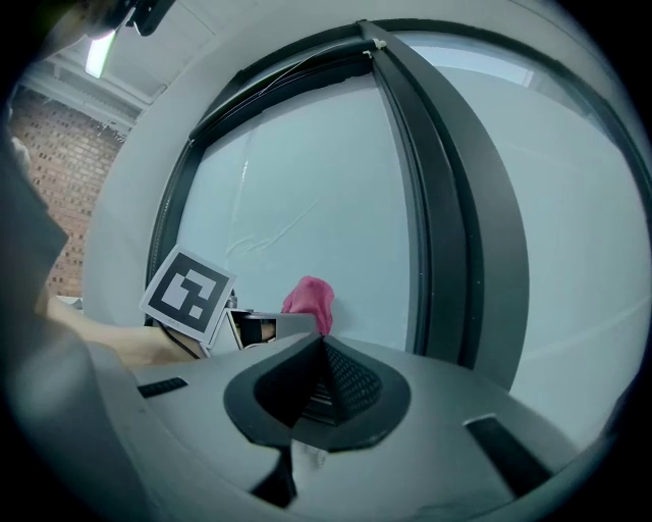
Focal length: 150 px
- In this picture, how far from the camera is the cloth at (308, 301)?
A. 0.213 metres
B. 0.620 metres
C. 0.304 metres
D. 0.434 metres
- A. 0.213 metres
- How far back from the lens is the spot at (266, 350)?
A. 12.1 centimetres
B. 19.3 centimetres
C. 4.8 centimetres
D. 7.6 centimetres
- D. 7.6 centimetres
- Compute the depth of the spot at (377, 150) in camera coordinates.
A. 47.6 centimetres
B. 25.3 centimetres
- B. 25.3 centimetres
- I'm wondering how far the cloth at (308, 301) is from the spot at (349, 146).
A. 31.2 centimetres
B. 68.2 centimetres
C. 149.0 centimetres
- A. 31.2 centimetres
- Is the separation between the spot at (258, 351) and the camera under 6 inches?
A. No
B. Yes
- B. Yes
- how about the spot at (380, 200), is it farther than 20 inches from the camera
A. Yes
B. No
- B. No
